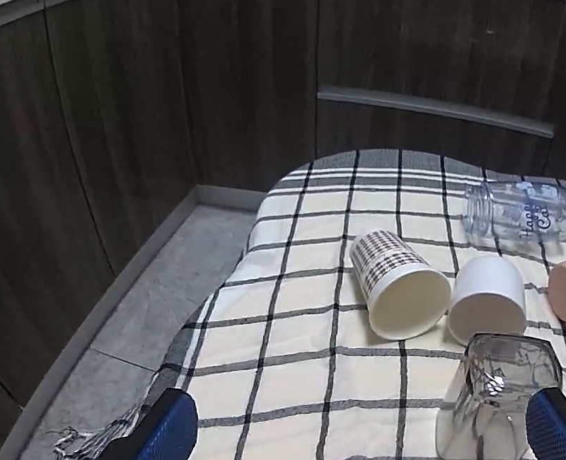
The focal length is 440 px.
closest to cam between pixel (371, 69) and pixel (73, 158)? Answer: Pixel (73, 158)
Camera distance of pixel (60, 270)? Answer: Around 82.9 centimetres
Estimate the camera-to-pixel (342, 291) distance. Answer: Around 40.4 centimetres
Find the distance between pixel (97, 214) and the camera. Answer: Around 92.9 centimetres
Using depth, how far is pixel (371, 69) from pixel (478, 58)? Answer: Around 24.9 centimetres
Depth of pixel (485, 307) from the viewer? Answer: Around 31.3 centimetres
